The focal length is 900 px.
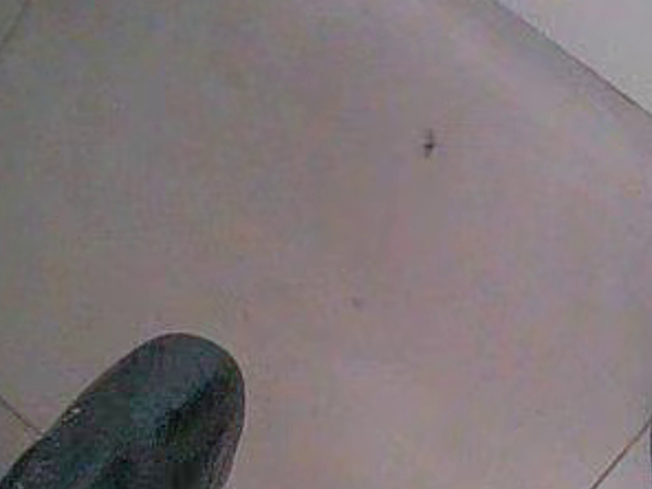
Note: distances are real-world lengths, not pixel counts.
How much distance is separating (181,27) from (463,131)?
0.228 metres

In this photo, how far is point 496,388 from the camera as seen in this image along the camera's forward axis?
0.634 m

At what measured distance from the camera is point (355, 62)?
671 mm

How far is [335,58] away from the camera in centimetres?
67.5

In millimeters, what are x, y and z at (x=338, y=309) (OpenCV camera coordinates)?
(10, 49, 671)

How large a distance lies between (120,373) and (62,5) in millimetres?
702

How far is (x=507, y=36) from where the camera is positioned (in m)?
0.635

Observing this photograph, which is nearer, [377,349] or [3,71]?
[377,349]

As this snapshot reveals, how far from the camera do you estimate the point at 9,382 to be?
75.8 centimetres

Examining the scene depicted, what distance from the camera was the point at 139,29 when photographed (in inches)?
28.57

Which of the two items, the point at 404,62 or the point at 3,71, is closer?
the point at 404,62

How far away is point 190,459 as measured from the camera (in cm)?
8.7

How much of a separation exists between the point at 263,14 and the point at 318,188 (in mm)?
132

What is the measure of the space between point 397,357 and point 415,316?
34mm

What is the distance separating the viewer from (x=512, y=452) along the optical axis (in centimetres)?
62.8

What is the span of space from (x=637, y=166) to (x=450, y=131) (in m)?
0.134

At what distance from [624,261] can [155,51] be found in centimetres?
38.2

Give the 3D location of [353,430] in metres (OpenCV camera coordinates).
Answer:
(0.020, 0.138, 0.662)

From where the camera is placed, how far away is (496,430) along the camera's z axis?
2.075 feet

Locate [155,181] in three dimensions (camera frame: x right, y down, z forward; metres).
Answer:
(-0.127, -0.045, 0.717)

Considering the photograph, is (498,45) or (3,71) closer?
(498,45)
